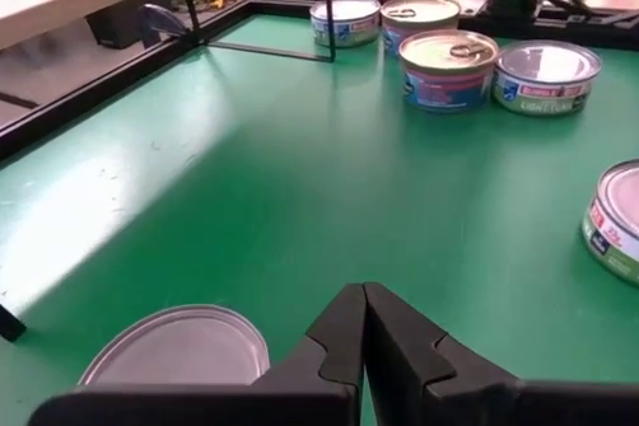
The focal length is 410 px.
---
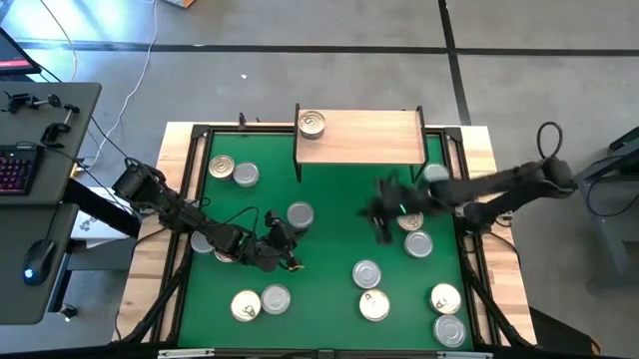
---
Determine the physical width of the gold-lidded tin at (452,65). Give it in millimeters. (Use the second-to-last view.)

75 mm.

